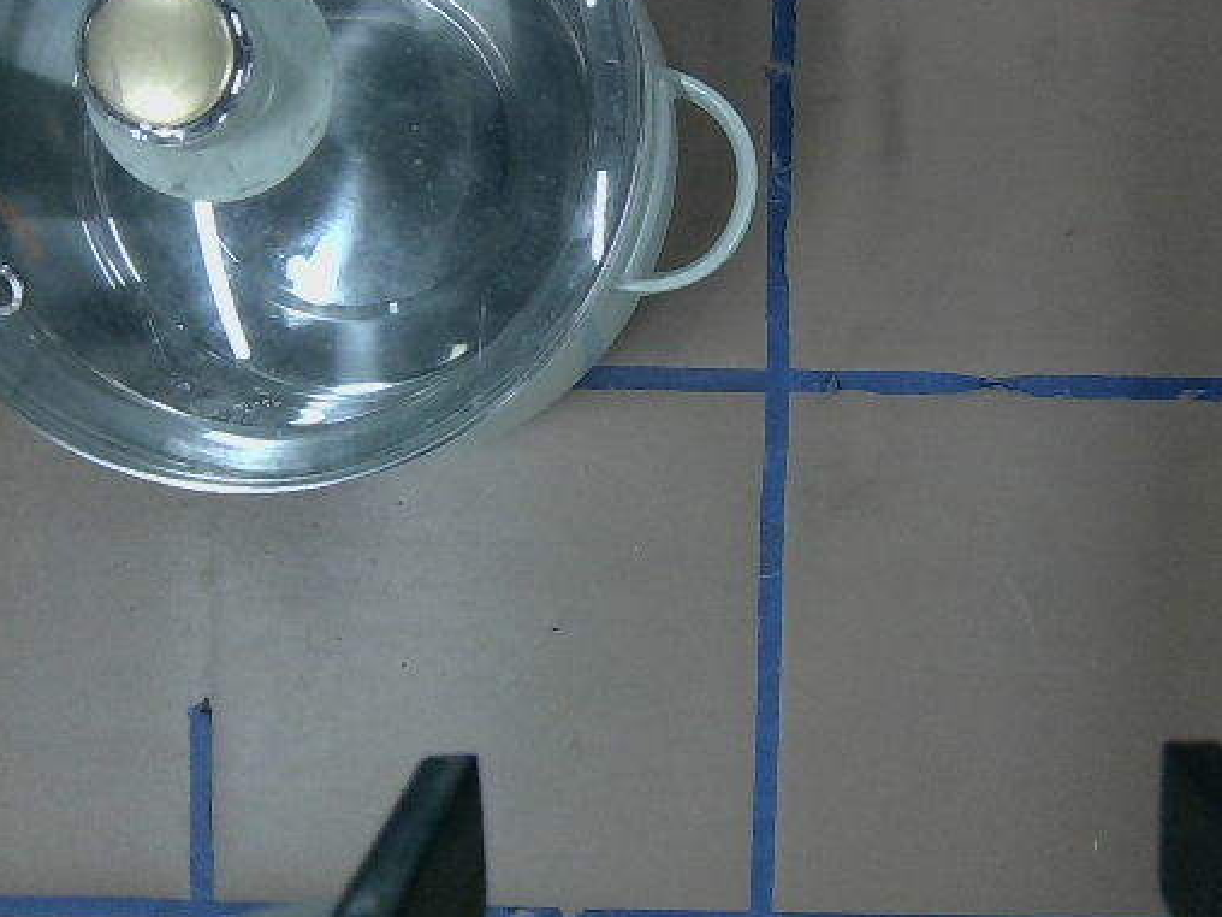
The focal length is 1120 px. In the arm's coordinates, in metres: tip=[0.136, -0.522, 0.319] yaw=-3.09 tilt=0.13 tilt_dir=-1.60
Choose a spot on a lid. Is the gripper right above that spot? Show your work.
Lid: pixel (301, 68)
Spot straight below the gripper: (756, 514)
Offset right in the picture ~ -0.124 m
Offset up in the picture ~ 0.144 m
Picture right, in the arm's axes = (cos(yaw), sin(yaw)) = (cos(-3.09), sin(-3.09)) = (-0.999, -0.052)
Picture up, in the arm's axes = (-sin(yaw), cos(yaw)) = (0.052, -0.999)
Move = offset right * picture right + offset up * picture up = -0.124 * (-0.999, -0.052) + 0.144 * (0.052, -0.999) = (0.131, -0.137) m
New position = tip + move = (0.136, -0.522) + (0.131, -0.137) = (0.267, -0.659) m
Length of the move = sqrt(0.131**2 + (-0.137)**2) = 0.190 m
Lined up (within 0.02 m)? 0.190 >= 0.02, so no
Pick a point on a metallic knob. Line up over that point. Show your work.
Metallic knob: pixel (162, 49)
Spot straight below the gripper: (756, 514)
Offset right in the picture ~ -0.149 m
Offset up in the picture ~ 0.142 m
Picture right, in the arm's axes = (cos(yaw), sin(yaw)) = (cos(-3.09), sin(-3.09)) = (-0.999, -0.052)
Picture up, in the arm's axes = (-sin(yaw), cos(yaw)) = (0.052, -0.999)
Move = offset right * picture right + offset up * picture up = -0.149 * (-0.999, -0.052) + 0.142 * (0.052, -0.999) = (0.156, -0.134) m
New position = tip + move = (0.136, -0.522) + (0.156, -0.134) = (0.292, -0.656) m
Length of the move = sqrt(0.156**2 + (-0.134)**2) = 0.206 m
Lined up to begin with (within 0.02 m)? 0.206 >= 0.02, so no
